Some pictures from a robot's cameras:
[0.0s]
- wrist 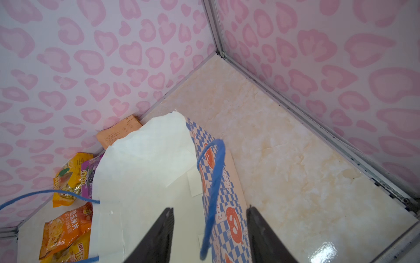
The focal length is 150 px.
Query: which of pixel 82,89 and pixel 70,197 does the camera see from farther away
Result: pixel 70,197
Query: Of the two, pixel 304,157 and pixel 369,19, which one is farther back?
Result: pixel 304,157
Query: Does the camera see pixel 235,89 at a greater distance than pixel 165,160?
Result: yep
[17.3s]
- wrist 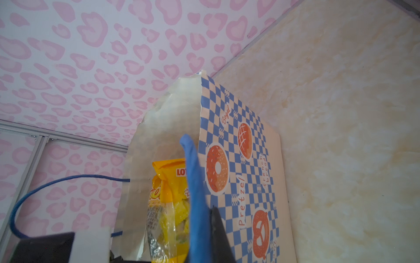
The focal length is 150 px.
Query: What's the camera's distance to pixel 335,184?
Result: 274 millimetres
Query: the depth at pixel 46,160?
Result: 684 millimetres
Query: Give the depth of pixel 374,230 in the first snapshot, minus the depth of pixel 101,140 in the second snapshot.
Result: -556 millimetres
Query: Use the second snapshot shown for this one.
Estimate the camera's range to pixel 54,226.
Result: 629 millimetres
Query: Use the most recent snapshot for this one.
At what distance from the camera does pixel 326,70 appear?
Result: 330 millimetres
